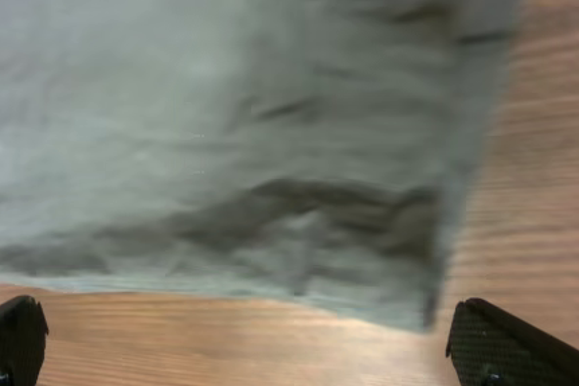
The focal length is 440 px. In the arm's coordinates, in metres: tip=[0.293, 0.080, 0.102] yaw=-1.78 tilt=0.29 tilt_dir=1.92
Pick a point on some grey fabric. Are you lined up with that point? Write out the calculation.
Grey fabric: at (151, 104)
Spot straight below the gripper: (312, 106)
Error right in the picture ~ -0.075 m
Error up in the picture ~ -0.009 m
Picture right, in the arm's axes = (cos(yaw), sin(yaw)) = (cos(-1.78), sin(-1.78)) = (-0.208, -0.978)
Picture up, in the arm's axes = (-sin(yaw), cos(yaw)) = (0.978, -0.208)
Move = error right * picture right + error up * picture up = -0.075 * (-0.208, -0.978) + (-0.009) * (0.978, -0.208) = (0.007, 0.075) m
New position = tip + move = (0.293, 0.080) + (0.007, 0.075) = (0.300, 0.155) m
Distance to move = sqrt(0.007**2 + 0.075**2) = 0.075 m
Lined up (within 0.02 m)? 0.075 >= 0.02, so no
